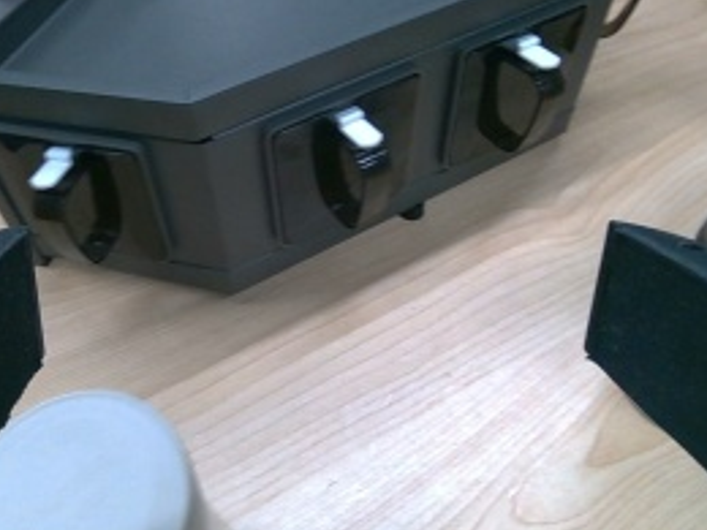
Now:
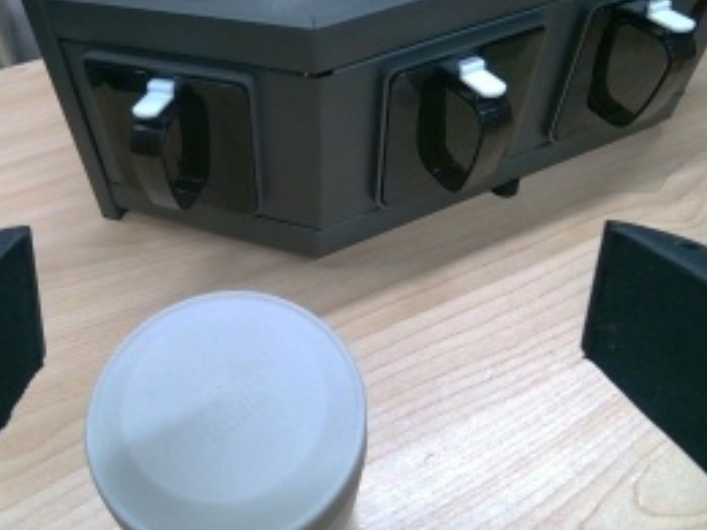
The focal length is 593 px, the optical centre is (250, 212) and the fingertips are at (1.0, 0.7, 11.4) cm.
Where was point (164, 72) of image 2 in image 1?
[60, 141]
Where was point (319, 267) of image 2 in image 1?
[236, 303]
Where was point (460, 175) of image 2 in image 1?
[356, 212]
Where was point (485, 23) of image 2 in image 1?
[360, 76]
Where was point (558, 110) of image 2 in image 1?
[448, 141]
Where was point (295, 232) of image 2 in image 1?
[206, 274]
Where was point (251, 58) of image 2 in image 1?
[138, 128]
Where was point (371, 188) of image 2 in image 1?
[272, 231]
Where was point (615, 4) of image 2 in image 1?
[488, 45]
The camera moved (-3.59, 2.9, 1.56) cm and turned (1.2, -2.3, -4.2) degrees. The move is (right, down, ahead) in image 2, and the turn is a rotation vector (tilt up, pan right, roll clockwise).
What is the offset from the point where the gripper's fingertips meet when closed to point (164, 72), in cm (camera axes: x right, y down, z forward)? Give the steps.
In image 1: (60, 141)
Lens distortion: small
Without the rotation = (60, 141) rotated by (-1.2, 2.3, 4.2) degrees = (91, 142)
Shift in x = 91 − 164 = -73 px
Pixels from centre = 91 − 250 = -159 px
Depth = (focal length × move right − pixels from centre × move ahead) / shift = (593 × (-3.59) − (-159) × 1.56) / (-73) = (-2128.87 − (-248.04)) / (-73) = -1880.83 / (-73) = 25.8 cm
Right of the camera = (x − centre x) × depth / focal length = (164 − 250) × 25.8 / 593 = -3.7 cm
Down from the camera = (y − centre y) × depth / focal length = (72 − 212) × 25.8 / 593 = -6.1 cm
From the fingertips = (right, down, depth) − fingertips = (-3.7, -6.1, 25.8) − (1.0, 0.7, 11.4) = (-4.7, -6.8, 14.4) cm
Would the fingertips close on that exact spot? no
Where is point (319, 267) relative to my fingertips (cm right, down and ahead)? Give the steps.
In image 1: (236, 303)
Lens distortion: small
Without the rotation = (236, 303) rotated by (-1.2, 2.3, 4.2) degrees = (253, 315)
Shift in x = 253 − 319 = -66 px
Pixels from centre = 253 − 250 = 3 px
Depth = (focal length × move right − pixels from centre × move ahead) / shift = (593 × (-3.59) − 3 × 1.56) / (-66) = (-2128.87 − 4.68) / (-66) = -2133.55 / (-66) = 32.3 cm
Right of the camera = (x − centre x) × depth / focal length = (319 − 250) × 32.3 / 593 = 3.8 cm
Down from the camera = (y − centre y) × depth / focal length = (267 − 212) × 32.3 / 593 = 3.0 cm
From the fingertips = (right, down, depth) − fingertips = (3.8, 3.0, 32.3) − (1.0, 0.7, 11.4) = (2.8, 2.3, 20.9) cm
Would the fingertips close on that exact spot? no
